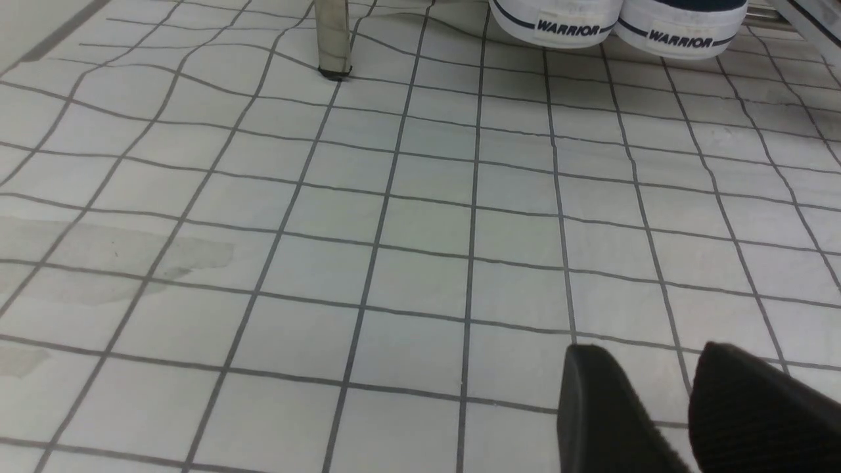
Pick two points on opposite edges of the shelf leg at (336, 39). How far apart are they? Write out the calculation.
True size ≈ 2.1 cm
Edge pixels: (317, 41), (350, 38)
Size in pixels = √((350 - 317)² + (41 - 38)²) = 33 px
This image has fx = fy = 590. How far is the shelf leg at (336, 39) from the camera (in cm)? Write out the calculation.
Depth = focal length × true size / size in pixels = 590 × 2.1 / 33 = 37.5 cm
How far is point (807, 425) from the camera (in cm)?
9.0
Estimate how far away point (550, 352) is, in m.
0.26
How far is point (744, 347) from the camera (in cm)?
26.8
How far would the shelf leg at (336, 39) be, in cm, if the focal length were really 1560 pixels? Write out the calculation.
Depth = focal length × true size / size in pixels = 1560 × 2.1 / 33 = 99.3 cm
